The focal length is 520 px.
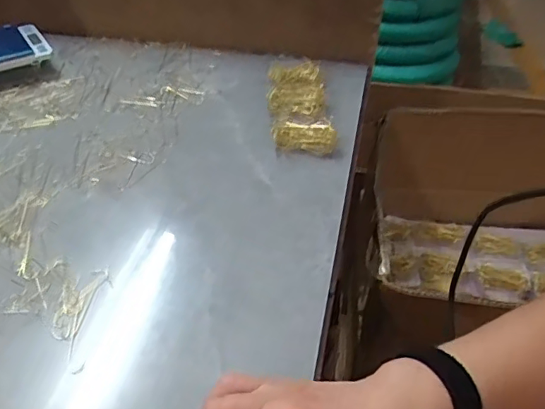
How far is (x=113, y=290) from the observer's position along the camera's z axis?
45.9 centimetres

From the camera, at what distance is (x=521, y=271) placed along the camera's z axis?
830mm

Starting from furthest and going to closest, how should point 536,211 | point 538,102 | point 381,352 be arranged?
point 538,102, point 536,211, point 381,352

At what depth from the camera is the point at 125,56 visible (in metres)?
0.79

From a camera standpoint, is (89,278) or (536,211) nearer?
(89,278)

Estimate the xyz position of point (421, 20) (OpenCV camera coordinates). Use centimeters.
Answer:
(47.5, -58.7, 166.8)

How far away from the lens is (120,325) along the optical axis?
43.1cm

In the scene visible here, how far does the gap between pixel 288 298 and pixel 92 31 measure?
0.66 m

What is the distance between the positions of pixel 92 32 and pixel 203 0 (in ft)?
0.86

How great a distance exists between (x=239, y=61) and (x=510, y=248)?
0.53 meters

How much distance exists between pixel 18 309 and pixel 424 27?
1586 millimetres

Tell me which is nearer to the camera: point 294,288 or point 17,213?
point 294,288

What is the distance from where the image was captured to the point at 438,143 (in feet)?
2.65

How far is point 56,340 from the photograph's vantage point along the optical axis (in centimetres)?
42.4

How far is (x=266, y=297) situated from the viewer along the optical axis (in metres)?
0.46

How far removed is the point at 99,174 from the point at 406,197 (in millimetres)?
574

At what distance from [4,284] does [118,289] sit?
0.344ft

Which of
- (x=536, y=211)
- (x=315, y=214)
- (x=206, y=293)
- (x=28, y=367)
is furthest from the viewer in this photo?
(x=536, y=211)

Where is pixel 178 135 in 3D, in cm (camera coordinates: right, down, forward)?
(-11.5, -8.4, 63.9)

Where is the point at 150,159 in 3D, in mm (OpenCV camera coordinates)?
(-140, -51, 600)

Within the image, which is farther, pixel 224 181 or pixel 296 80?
pixel 296 80

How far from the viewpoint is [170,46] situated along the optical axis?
2.686ft

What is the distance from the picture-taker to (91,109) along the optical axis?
692 mm
